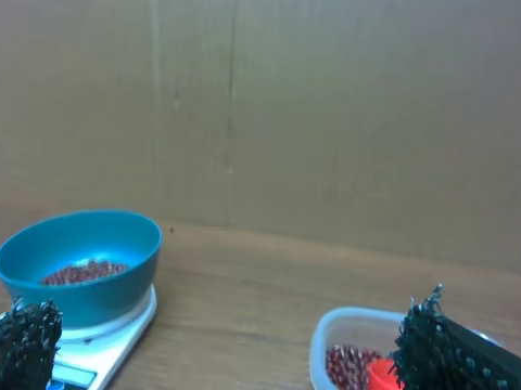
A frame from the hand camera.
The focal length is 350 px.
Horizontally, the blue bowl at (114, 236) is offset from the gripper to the left.
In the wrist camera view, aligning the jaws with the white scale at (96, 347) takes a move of 14 centimeters left and 21 centimeters down.
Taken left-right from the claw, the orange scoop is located 12 centimeters right.
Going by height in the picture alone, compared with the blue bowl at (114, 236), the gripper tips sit lower.
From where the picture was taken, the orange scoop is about 30 centimeters away.
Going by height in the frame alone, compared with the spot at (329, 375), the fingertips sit higher.
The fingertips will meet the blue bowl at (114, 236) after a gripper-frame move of 16 centimeters left, 17 centimeters down and 33 centimeters forward.
